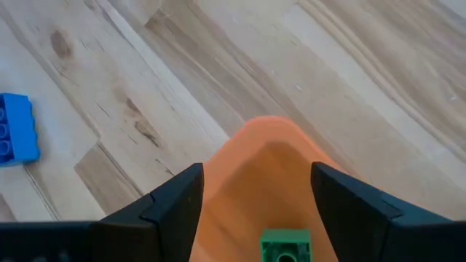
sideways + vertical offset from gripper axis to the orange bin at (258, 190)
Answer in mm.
right: 5 mm; down: 48 mm

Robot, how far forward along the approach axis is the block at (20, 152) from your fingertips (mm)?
roughly 96 mm

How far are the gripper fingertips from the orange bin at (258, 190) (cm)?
roughly 7.3 cm

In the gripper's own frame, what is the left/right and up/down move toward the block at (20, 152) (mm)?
left: 207 mm; down: 36 mm

